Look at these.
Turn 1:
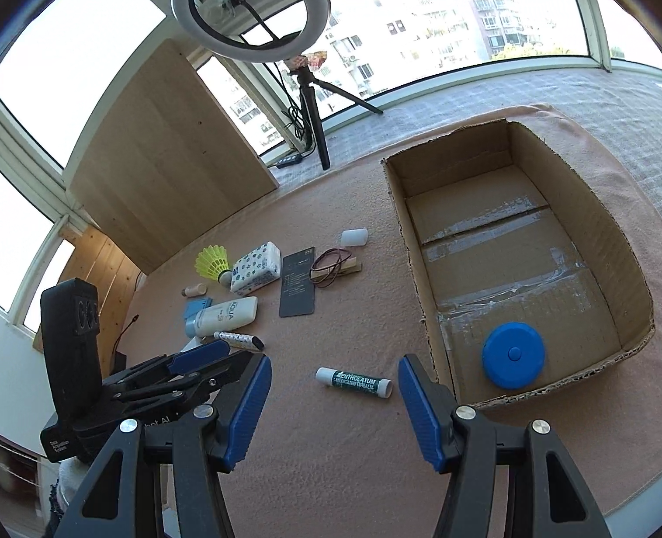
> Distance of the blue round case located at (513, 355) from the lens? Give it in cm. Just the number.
15.2
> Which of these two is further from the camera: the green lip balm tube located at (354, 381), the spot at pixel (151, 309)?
spot at pixel (151, 309)
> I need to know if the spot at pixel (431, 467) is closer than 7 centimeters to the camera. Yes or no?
no
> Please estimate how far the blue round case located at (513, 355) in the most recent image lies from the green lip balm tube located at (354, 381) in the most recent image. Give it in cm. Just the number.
12.9
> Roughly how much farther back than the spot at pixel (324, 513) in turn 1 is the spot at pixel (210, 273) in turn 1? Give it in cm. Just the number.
24.4
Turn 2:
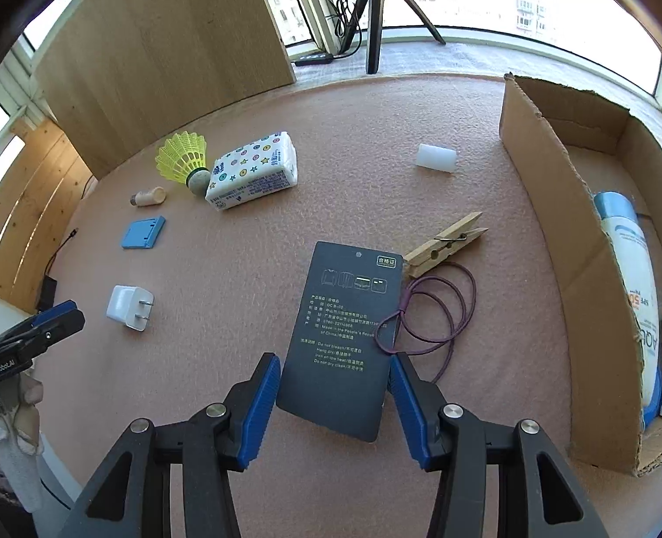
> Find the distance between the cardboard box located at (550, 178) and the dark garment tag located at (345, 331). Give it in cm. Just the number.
14.8
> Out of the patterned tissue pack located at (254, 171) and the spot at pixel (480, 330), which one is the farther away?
patterned tissue pack located at (254, 171)
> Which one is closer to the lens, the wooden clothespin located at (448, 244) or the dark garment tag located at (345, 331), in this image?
dark garment tag
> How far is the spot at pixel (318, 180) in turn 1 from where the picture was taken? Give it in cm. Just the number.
44.6
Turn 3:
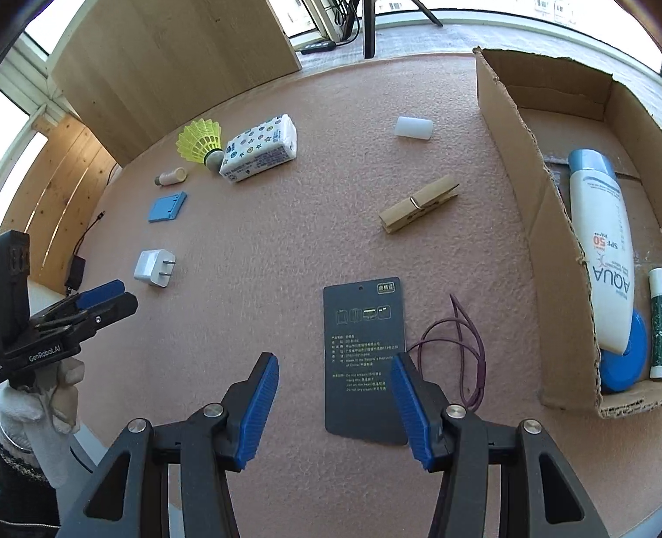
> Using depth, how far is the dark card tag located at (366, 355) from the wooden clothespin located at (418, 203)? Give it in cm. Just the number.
9.9
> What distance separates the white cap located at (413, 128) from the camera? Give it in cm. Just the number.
19.4
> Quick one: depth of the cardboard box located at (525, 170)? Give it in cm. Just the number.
11.8
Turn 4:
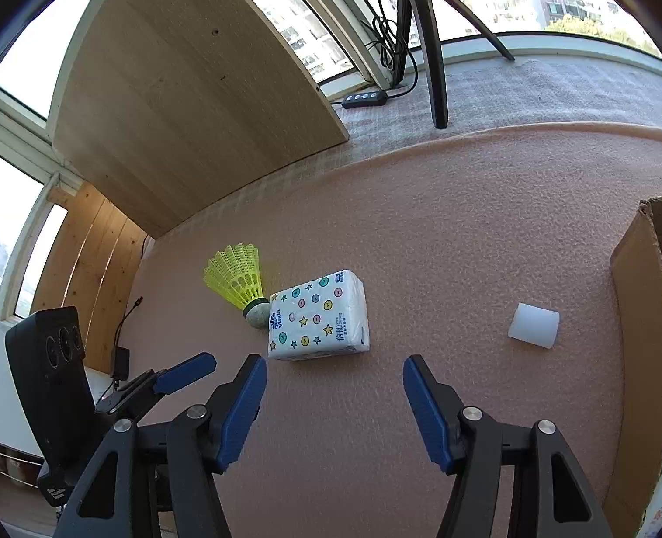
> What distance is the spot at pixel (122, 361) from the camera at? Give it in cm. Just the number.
41.2
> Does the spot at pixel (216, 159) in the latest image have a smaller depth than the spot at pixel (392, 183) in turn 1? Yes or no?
no
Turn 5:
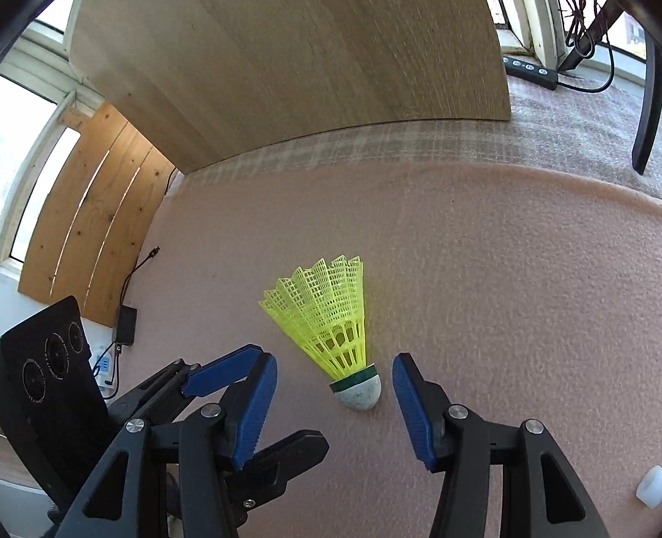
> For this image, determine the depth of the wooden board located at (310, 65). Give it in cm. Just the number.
18.7
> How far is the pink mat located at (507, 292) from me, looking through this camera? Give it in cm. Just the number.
12.3
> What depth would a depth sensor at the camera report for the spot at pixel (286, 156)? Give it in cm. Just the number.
28.2
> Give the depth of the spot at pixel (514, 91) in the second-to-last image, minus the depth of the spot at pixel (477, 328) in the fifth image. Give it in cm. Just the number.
7.3
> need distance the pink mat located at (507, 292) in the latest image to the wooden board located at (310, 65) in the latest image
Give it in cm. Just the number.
23.1
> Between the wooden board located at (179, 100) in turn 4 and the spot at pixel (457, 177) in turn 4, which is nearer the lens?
spot at pixel (457, 177) in turn 4
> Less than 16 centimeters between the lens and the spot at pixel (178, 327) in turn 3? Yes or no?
no
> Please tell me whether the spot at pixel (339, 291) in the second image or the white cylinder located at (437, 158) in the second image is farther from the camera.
white cylinder located at (437, 158) in the second image
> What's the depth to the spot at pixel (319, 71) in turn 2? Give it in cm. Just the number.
32.7
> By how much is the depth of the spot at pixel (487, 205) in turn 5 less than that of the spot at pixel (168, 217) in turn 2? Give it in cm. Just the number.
10.5
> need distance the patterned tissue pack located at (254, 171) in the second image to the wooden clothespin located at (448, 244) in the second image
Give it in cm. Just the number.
14.7
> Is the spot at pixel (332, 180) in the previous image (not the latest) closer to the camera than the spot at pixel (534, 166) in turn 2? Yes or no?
no
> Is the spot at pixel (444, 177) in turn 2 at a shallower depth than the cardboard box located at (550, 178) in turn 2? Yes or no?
no
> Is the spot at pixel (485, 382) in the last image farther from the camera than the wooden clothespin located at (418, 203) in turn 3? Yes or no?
no
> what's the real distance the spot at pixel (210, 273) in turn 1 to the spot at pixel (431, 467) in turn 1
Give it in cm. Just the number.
39.7
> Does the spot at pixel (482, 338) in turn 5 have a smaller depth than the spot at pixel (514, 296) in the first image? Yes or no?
yes
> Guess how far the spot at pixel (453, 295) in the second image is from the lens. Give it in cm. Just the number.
14.0
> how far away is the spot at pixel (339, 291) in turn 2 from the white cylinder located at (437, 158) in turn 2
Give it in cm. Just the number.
12.9
